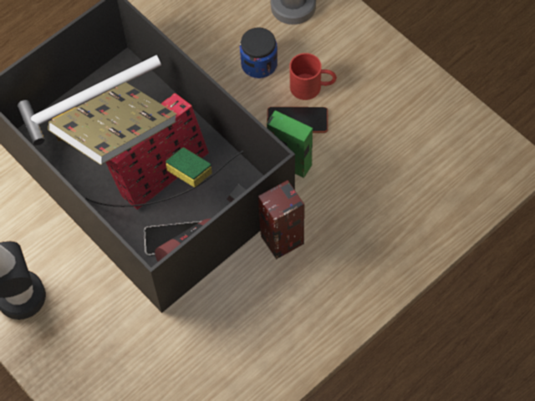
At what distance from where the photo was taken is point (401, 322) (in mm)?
3473

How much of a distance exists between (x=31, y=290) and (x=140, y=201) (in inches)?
12.39

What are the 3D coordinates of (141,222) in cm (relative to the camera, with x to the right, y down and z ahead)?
(-28.5, 5.0, 272.9)

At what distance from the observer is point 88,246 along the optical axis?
2707mm

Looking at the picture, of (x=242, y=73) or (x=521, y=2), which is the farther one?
(x=521, y=2)

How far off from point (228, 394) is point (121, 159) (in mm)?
554

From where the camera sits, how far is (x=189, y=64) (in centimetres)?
268.6

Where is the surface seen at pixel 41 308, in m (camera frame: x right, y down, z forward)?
(-0.496, 0.237, 2.640)

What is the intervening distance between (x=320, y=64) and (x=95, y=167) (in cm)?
57.7

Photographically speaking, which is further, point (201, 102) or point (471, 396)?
point (471, 396)

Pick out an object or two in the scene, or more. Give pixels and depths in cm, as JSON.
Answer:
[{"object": "box", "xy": [282, 219], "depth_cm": 252.3}]

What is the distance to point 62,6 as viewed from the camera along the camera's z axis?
4026mm

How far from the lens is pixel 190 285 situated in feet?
8.643

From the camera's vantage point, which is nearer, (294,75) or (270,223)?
(270,223)

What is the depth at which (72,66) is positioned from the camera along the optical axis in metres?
2.839

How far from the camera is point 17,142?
2649mm

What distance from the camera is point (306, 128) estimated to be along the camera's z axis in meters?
2.641

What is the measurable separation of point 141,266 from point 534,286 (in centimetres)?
147.7
